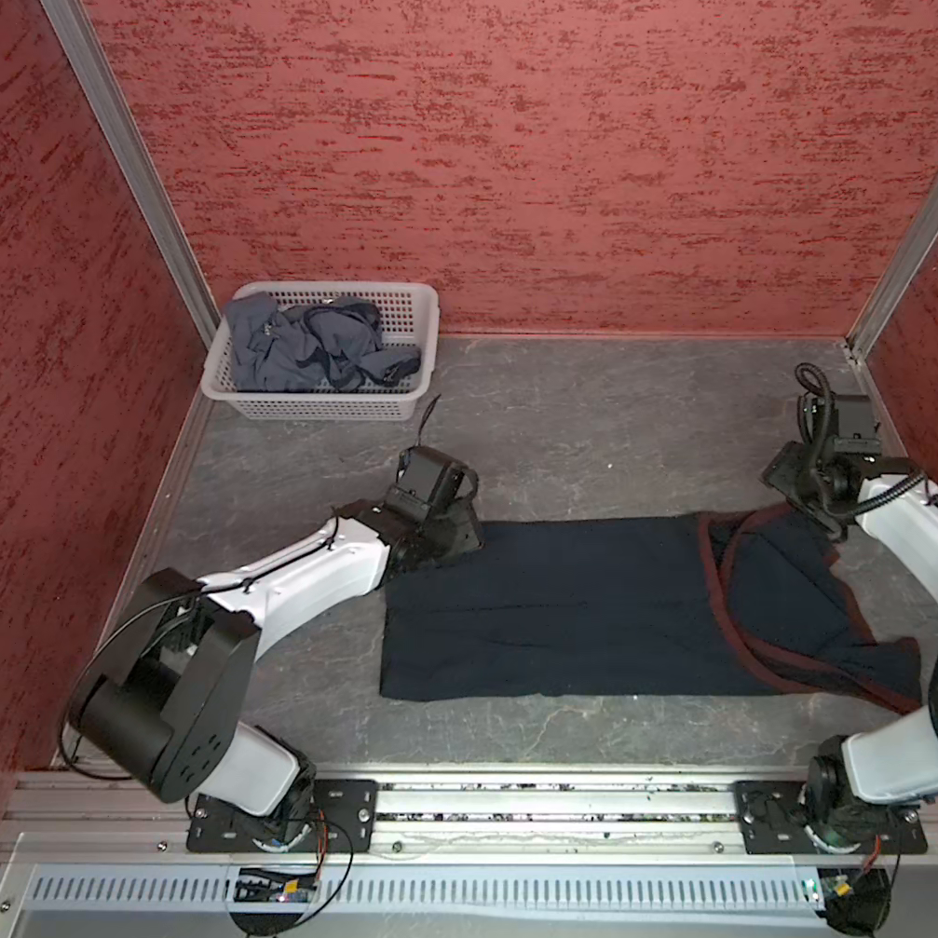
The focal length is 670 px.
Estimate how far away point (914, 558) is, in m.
0.57
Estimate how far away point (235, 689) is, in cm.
45.8
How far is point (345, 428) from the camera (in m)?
1.10
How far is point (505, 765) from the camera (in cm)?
79.9
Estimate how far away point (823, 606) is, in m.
0.90
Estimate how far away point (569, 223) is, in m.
1.08
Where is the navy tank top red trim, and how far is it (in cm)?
(689, 604), 89.2 cm
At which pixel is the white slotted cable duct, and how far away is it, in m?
(351, 892), 0.713 m
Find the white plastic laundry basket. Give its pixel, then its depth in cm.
(278, 350), 110.1 cm
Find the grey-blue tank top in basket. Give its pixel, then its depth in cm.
(274, 344), 111.2 cm
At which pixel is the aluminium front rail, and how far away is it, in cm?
(520, 826), 76.0 cm
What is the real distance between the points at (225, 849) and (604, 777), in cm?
42.4
